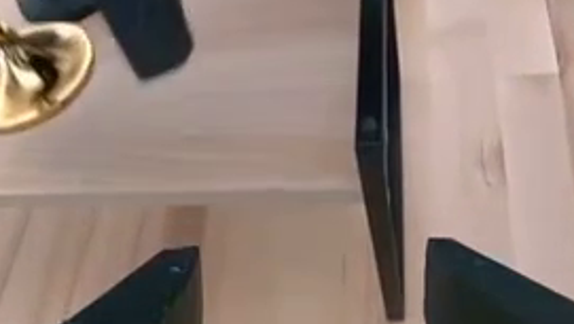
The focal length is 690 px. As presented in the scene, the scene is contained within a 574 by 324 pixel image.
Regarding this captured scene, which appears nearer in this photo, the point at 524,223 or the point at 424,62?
the point at 524,223

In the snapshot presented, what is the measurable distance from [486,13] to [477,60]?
0.173 ft

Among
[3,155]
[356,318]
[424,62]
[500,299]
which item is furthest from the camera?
[424,62]

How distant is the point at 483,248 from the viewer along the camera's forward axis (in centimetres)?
43.7

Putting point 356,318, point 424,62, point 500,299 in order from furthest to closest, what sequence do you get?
point 424,62 > point 356,318 > point 500,299

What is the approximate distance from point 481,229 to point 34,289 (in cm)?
30.7

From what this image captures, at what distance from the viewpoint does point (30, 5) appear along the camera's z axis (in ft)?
1.360

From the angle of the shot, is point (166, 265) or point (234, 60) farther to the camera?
point (234, 60)

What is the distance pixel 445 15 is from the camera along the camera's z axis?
0.565 metres

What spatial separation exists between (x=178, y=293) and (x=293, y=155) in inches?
9.38

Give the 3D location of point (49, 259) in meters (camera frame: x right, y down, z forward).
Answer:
(-0.172, 0.070, 0.488)

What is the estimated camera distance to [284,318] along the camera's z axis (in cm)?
43.2

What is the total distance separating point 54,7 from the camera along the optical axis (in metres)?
0.410

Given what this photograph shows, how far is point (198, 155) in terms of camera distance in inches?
13.06

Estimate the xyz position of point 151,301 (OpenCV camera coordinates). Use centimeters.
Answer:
(-1.6, 1.7, 8.1)

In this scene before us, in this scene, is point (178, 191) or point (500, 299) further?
point (178, 191)

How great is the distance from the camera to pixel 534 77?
0.512 m

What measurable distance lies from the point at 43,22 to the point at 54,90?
6.4 centimetres

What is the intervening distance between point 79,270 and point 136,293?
1.377 ft

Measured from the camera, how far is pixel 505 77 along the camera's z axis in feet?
1.694

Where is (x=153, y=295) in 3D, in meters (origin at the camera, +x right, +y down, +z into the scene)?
(-0.016, 0.016, 0.083)

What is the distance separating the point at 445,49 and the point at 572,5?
10.8 centimetres

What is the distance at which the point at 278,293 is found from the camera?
1.451 ft
